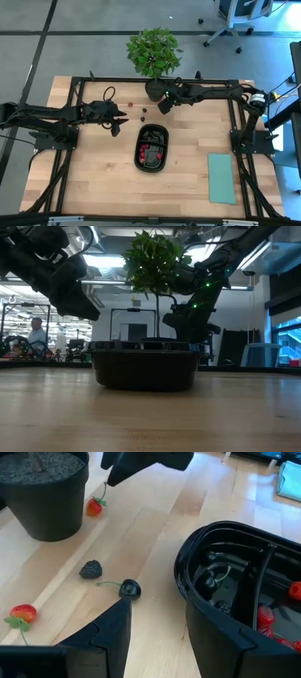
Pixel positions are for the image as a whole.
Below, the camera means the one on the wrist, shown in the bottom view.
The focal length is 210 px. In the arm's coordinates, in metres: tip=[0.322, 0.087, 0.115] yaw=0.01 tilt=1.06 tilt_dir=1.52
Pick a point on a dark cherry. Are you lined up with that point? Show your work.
Dark cherry: at (130, 588)
Spot straight below the gripper: (135, 672)
Error right in the picture ≈ -0.008 m
Error up in the picture ≈ 0.082 m
Picture right, in the arm's axes = (cos(yaw), sin(yaw)) = (cos(0.01), sin(0.01)) = (1.000, 0.010)
Picture up, in the arm's axes = (-sin(yaw), cos(yaw)) = (-0.010, 1.000)
Move = error right × picture right + error up × picture up = -0.008 × (1.000, 0.010) + 0.082 × (-0.010, 1.000) = (-0.009, 0.082) m
Goal = tip + move = (0.322, 0.087) + (-0.009, 0.082) = (0.313, 0.169) m
Length of the move = √((-0.009)² + 0.082²) = 0.082 m
Lined up (within 0.02 m)? 0.082 ≥ 0.02, so no
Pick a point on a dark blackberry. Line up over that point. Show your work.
Dark blackberry: at (90, 568)
Spot straight below the gripper: (135, 672)
Error right in the picture ≈ -0.057 m
Error up in the picture ≈ 0.110 m
Picture right, in the arm's axes = (cos(yaw), sin(yaw)) = (cos(0.01), sin(0.01)) = (1.000, 0.010)
Picture up, in the arm's axes = (-sin(yaw), cos(yaw)) = (-0.010, 1.000)
Move = error right × picture right + error up × picture up = -0.057 × (1.000, 0.010) + 0.110 × (-0.010, 1.000) = (-0.058, 0.109) m
Goal = tip + move = (0.322, 0.087) + (-0.058, 0.109) = (0.264, 0.196) m
Length of the move = √((-0.058)² + 0.109²) = 0.123 m
Already lined up (within 0.02 m)? 0.123 ≥ 0.02, so no
